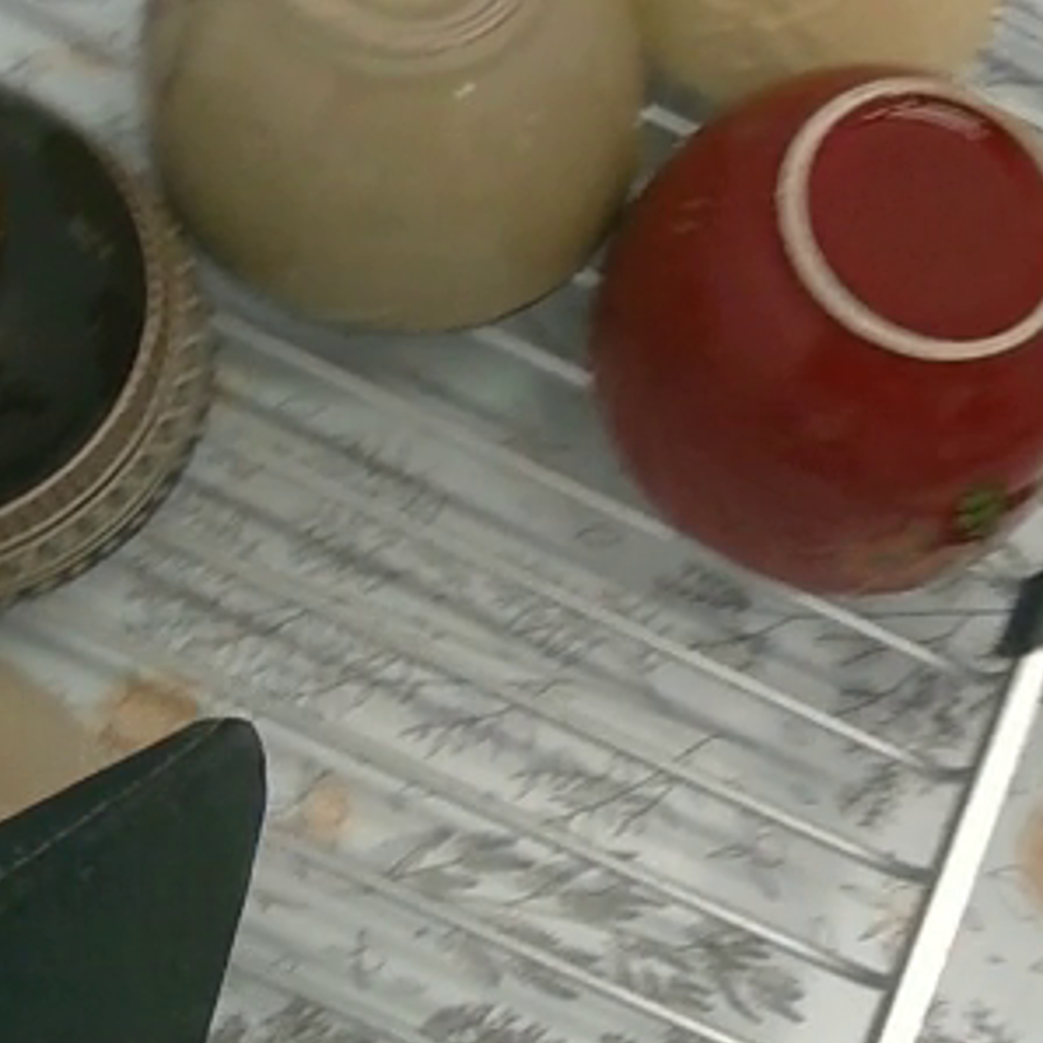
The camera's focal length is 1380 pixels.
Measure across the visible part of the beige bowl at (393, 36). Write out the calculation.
Physical size ≈ 10.1 cm
Opposite edges: (148, 75), (642, 75)
Apparent size = 642 - 148 = 494 px
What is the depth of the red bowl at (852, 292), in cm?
27.5
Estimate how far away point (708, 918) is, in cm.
32.8
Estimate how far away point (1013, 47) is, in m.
0.40
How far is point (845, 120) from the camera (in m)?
0.26
